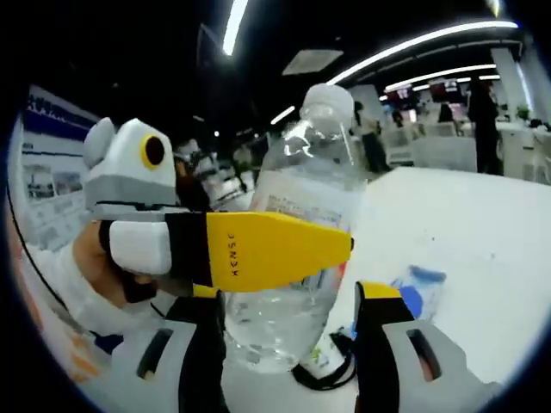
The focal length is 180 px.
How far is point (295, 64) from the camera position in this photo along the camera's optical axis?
8.687 feet

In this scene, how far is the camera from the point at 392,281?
320mm

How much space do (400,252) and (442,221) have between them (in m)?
0.196

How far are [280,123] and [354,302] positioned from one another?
5254 millimetres

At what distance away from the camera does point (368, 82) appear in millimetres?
3528

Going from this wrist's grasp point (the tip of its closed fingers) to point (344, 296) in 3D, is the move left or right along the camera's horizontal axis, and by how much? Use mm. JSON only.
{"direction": "right", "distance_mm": 116}

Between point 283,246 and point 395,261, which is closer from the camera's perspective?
point 283,246

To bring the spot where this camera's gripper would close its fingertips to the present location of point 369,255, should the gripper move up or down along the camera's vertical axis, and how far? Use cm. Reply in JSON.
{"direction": "down", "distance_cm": 8.8}

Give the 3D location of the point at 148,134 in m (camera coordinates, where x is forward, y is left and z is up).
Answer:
(0.097, 0.098, 0.048)

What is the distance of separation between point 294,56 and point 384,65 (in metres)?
2.557

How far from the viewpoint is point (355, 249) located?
48.0cm

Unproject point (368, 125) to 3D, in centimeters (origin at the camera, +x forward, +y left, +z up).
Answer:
(313.0, -164.5, 151.2)

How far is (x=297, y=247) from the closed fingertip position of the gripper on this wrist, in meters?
0.083

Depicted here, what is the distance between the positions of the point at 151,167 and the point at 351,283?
0.422 meters

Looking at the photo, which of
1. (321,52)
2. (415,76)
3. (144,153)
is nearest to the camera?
(144,153)

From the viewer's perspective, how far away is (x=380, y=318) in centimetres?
6.1

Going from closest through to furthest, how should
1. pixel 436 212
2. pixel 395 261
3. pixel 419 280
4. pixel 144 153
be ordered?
pixel 144 153, pixel 419 280, pixel 395 261, pixel 436 212

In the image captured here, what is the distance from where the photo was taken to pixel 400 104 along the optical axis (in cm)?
266.5

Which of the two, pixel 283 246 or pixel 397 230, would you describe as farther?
pixel 397 230

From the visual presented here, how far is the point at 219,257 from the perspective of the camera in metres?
0.052

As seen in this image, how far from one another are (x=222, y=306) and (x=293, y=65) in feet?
12.041

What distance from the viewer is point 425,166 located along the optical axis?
86.0 centimetres

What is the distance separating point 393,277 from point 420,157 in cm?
93.4

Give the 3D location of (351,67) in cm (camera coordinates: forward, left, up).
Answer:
(323.4, -154.8, 315.0)

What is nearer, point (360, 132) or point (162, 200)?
point (162, 200)

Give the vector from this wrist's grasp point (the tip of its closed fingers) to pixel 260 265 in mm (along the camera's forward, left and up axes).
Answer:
(-74, 19, 36)

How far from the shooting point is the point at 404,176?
32.64 inches
